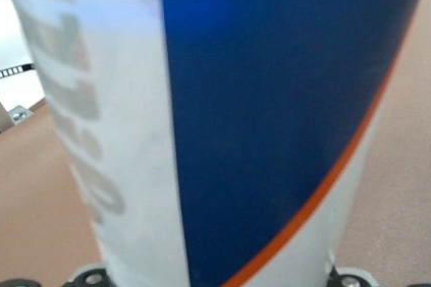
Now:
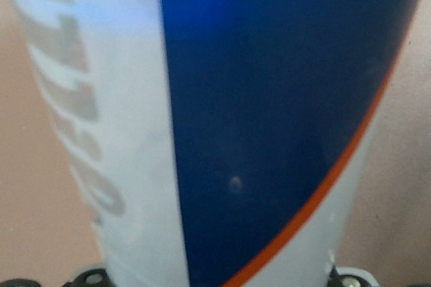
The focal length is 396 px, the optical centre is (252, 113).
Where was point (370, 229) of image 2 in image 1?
out of view
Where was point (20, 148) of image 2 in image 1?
hidden
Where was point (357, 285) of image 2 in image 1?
on the gripper
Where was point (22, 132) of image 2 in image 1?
hidden
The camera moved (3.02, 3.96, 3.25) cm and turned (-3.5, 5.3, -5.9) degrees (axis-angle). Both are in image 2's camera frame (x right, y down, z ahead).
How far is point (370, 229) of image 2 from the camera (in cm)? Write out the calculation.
Same point in image 1: out of view, so can't triangulate
Estimated depth ≈ 19.5 cm
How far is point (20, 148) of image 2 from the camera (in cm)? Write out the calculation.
Same point in image 1: hidden, so can't triangulate
Estimated depth ≈ 22.4 cm
